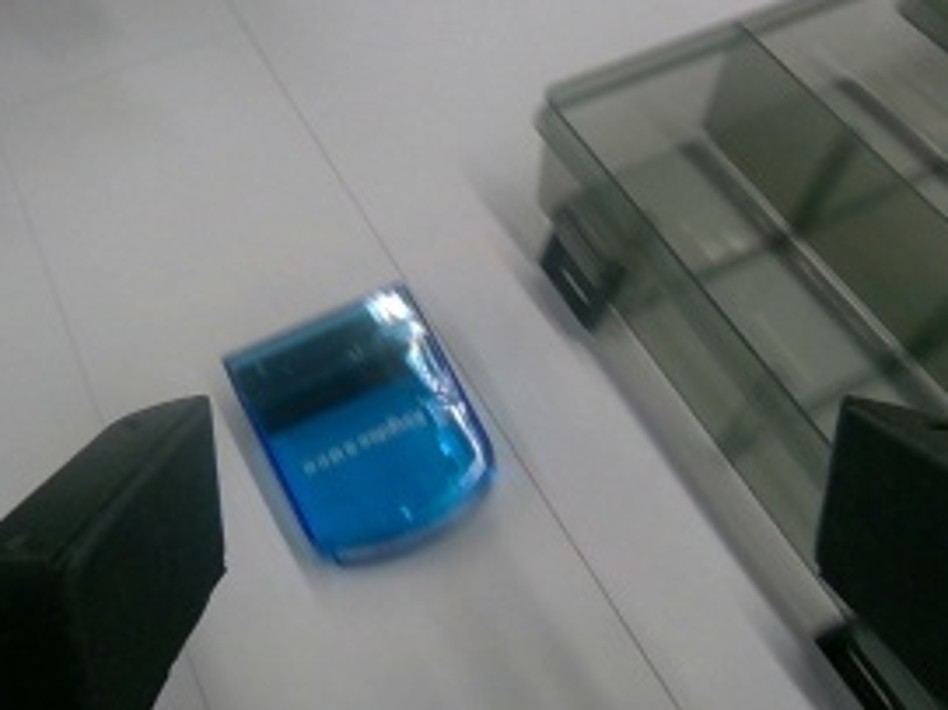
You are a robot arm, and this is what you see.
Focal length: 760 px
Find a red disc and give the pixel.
red disc not visible
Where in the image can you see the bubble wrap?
not visible
